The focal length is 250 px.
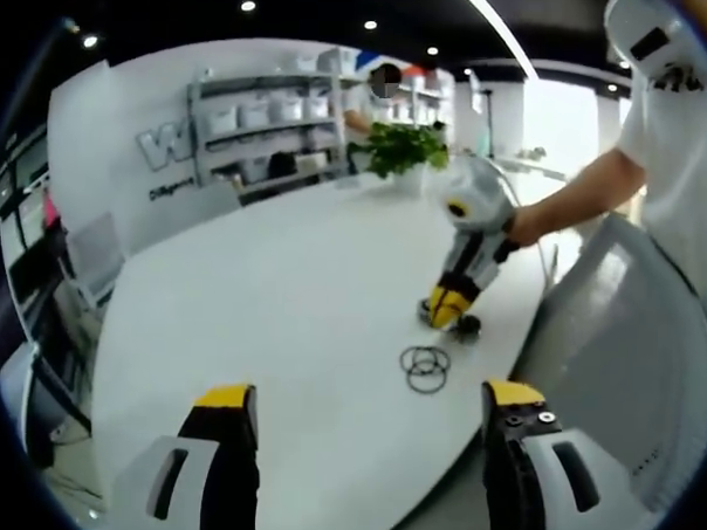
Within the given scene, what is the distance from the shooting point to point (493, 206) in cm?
23.2

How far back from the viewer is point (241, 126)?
5.893 ft

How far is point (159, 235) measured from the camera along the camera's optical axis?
993 millimetres

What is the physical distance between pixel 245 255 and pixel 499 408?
2.037ft

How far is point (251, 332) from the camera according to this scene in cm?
34.1

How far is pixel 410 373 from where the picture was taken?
25.6 cm

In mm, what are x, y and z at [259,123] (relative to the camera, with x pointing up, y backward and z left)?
(1282, -1881, 863)

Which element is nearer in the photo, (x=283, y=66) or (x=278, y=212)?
(x=278, y=212)

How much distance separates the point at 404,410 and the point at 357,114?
1728mm

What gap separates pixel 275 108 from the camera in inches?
75.27

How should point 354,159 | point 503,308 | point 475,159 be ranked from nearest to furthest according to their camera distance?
point 475,159
point 503,308
point 354,159

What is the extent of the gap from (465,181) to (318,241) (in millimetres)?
424

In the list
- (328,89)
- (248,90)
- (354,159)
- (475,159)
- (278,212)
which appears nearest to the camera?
(475,159)

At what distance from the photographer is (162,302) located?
43.5cm

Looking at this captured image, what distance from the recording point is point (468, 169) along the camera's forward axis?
24.2cm

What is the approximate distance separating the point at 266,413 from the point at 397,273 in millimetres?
319

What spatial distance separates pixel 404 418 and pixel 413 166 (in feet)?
2.919

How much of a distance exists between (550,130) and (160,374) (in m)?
5.778

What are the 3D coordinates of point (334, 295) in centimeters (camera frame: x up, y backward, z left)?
(-5.0, -40.7, 3.2)

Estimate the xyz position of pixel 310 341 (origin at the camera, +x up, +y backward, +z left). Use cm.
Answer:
(-10.1, -31.9, 5.8)

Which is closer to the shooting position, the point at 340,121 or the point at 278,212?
the point at 278,212

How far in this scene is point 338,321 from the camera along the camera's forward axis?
0.350 meters
